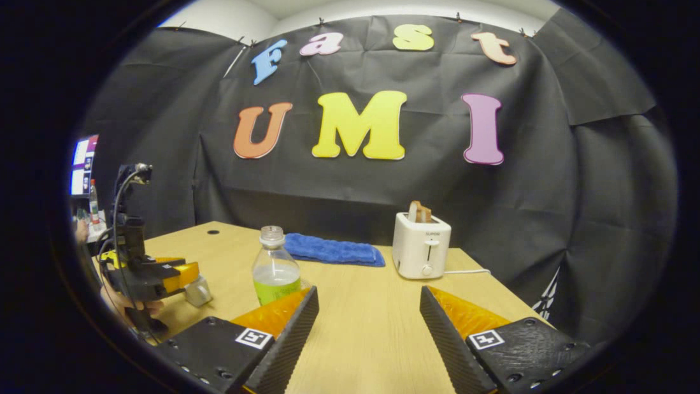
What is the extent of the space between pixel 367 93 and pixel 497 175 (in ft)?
1.999

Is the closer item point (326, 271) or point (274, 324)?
point (274, 324)

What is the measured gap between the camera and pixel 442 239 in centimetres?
44.5

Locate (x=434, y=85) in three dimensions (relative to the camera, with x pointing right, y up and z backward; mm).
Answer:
(320, 509, -645)

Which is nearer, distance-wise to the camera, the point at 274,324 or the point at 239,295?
the point at 274,324

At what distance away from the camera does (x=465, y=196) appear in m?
0.625

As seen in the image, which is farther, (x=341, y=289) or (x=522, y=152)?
(x=522, y=152)

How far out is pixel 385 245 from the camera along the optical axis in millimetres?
744

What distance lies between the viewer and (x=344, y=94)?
2.475ft

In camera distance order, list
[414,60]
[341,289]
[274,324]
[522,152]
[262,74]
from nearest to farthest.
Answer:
[274,324], [341,289], [522,152], [414,60], [262,74]

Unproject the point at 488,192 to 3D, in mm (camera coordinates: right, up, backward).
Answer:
(474, 19, -589)

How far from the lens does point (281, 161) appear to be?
0.841 meters

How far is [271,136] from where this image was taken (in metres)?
0.863

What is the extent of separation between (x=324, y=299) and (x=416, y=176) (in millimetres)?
524

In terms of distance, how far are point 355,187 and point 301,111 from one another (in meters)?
0.469

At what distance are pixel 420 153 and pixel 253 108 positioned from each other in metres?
0.887

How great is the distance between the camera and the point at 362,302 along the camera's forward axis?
1.224ft

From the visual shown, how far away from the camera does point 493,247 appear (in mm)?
580

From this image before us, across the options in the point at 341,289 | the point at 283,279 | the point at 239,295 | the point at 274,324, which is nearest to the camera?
the point at 274,324

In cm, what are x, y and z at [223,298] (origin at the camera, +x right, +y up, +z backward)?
(-27.5, -23.5, -31.5)

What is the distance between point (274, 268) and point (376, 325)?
0.222 m

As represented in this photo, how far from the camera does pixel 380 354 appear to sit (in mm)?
211

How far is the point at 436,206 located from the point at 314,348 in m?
0.613
